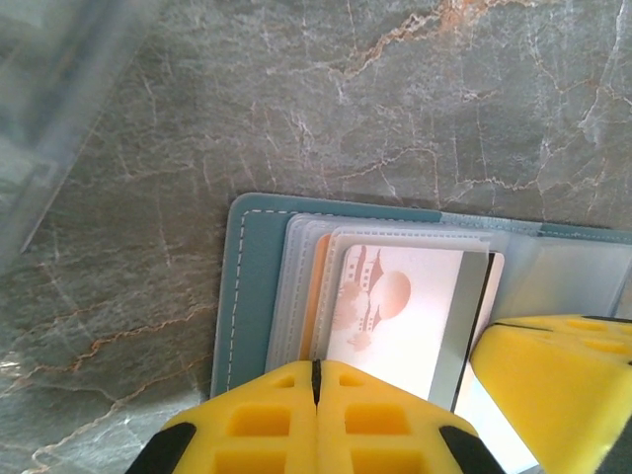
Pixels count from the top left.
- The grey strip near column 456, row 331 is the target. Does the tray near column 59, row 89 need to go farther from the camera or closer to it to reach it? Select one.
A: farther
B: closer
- A
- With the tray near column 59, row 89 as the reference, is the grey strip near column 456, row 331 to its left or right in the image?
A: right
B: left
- A
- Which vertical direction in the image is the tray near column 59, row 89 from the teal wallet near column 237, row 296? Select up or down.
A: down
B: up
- B
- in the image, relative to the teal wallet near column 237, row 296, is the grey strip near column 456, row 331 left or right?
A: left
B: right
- B
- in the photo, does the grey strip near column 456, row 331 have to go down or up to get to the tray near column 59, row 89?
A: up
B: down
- A
